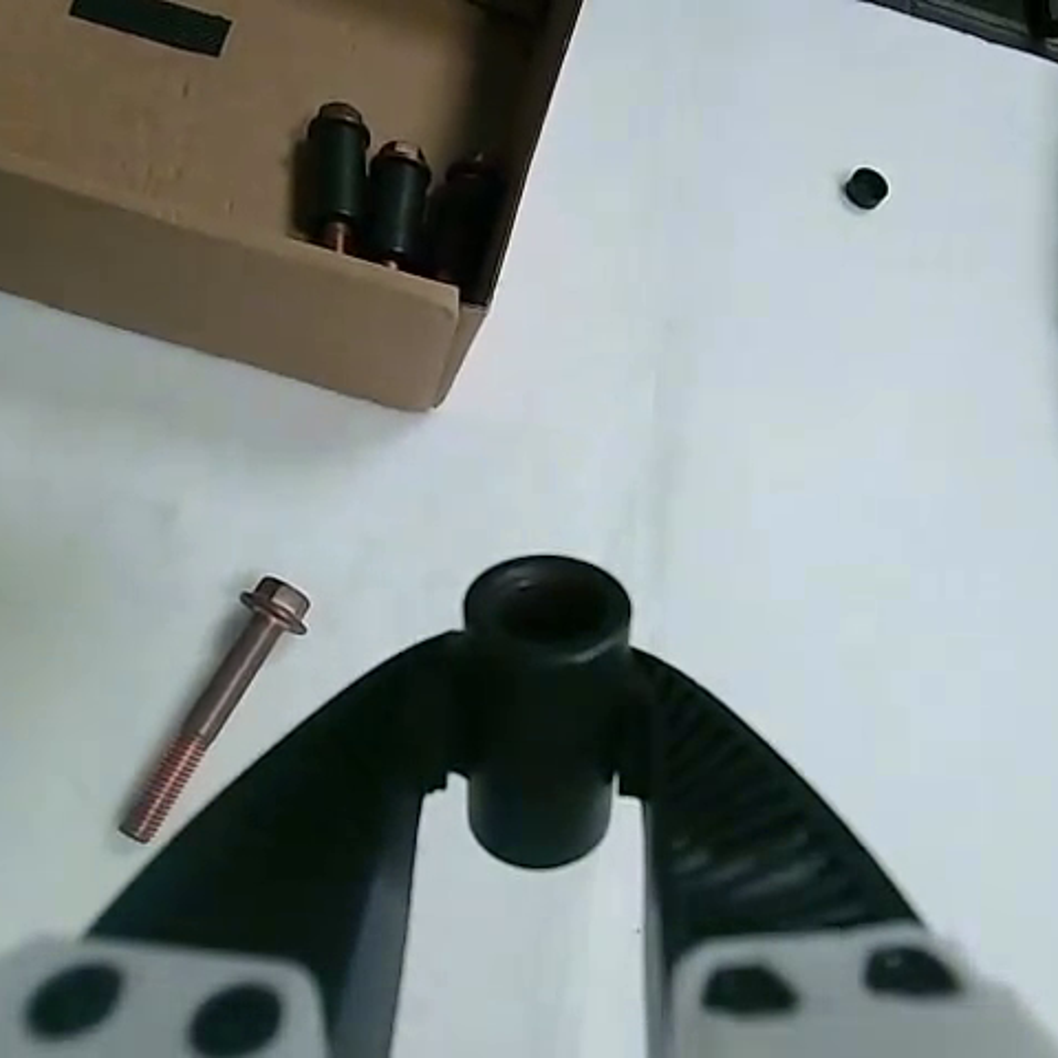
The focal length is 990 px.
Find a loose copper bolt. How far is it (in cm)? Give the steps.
Pixel: (214, 704)
Opposite edges: (155, 836), (288, 585)
Apparent size = sqrt((288 - 155)**2 + (836 - 585)**2) = 284 px
Real size ~ 7.1 cm
Depth = focal length * real size / apparent size = 990 * 7.1 / 284 = 24.8 cm
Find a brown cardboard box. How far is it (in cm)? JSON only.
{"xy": [184, 272], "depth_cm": 26.5}
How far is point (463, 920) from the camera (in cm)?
26.6
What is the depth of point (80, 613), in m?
0.269
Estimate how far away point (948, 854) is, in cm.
30.8
